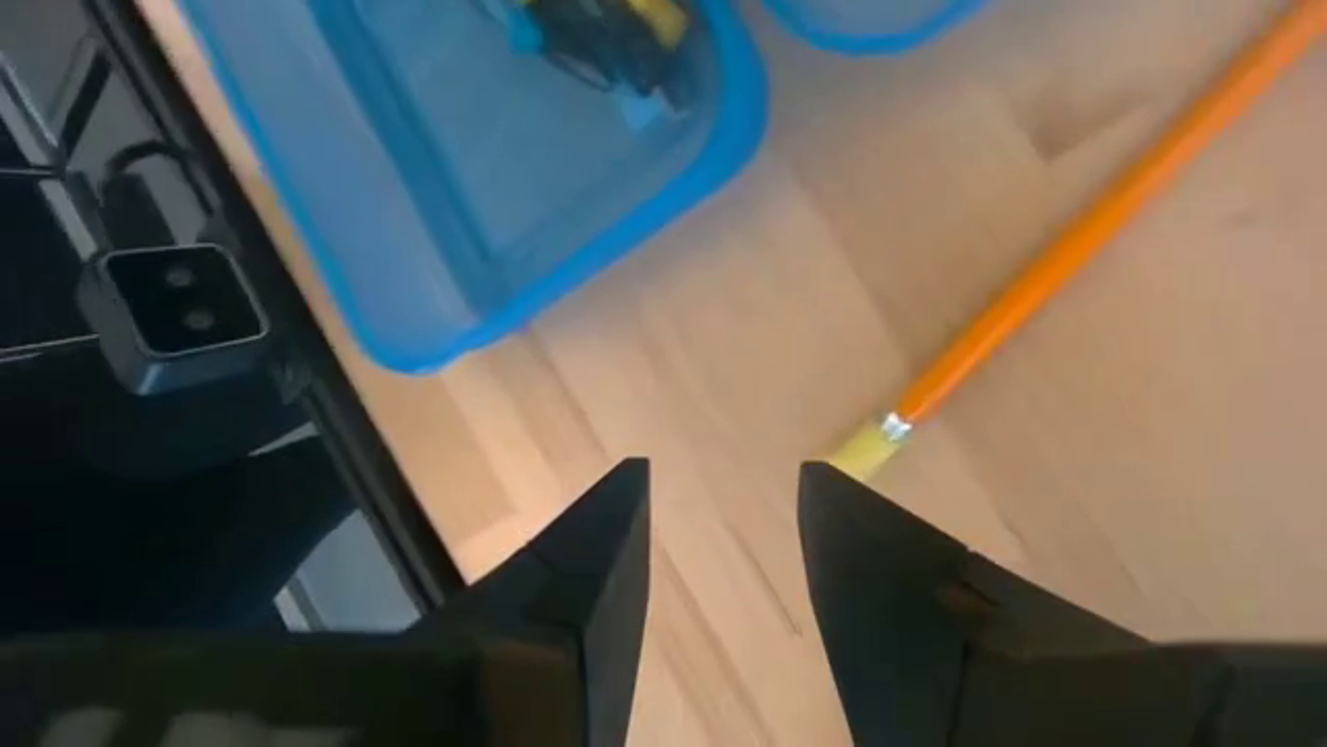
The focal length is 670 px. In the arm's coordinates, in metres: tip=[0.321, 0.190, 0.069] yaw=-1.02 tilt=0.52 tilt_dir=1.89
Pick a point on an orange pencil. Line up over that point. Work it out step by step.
Orange pencil: at (1278, 48)
Going straight down, the gripper lands at: (848, 384)
Gap right in the image ≈ 0.073 m
Gap up in the image ≈ 0.073 m
Image right, in the arm's axes = (cos(yaw), sin(yaw)) = (cos(-1.02), sin(-1.02)) = (0.523, -0.852)
Image up, in the arm's axes = (-sin(yaw), cos(yaw)) = (0.852, 0.523)
Move = gap right × image right + gap up × image up = 0.073 × (0.523, -0.852) + 0.073 × (0.852, 0.523) = (0.100, -0.024) m
New position = tip + move = (0.321, 0.190) + (0.100, -0.024) = (0.421, 0.166) m
Length of the move = √(0.100² + (-0.024)²) = 0.103 m
Lined up before the move (within 0.02 m)? 0.103 ≥ 0.02, so no
